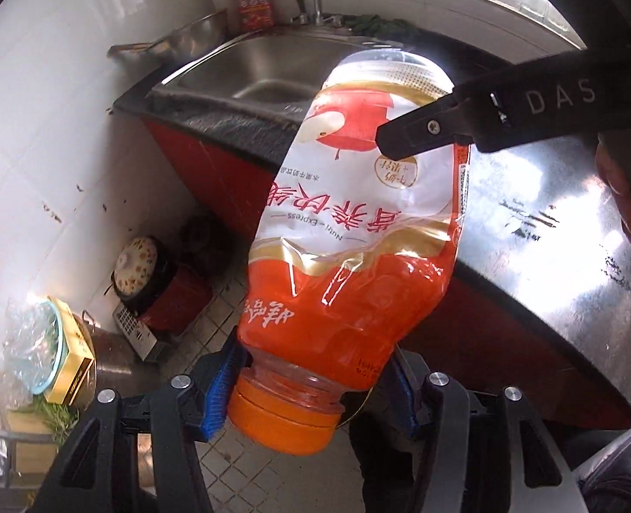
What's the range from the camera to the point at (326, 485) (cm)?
68.1 cm

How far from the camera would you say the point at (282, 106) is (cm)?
33.3 cm

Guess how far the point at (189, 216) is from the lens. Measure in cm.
103.9 cm

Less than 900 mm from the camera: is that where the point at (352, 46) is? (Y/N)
Y

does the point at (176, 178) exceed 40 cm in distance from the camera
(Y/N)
Y

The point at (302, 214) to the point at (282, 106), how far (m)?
0.297 m

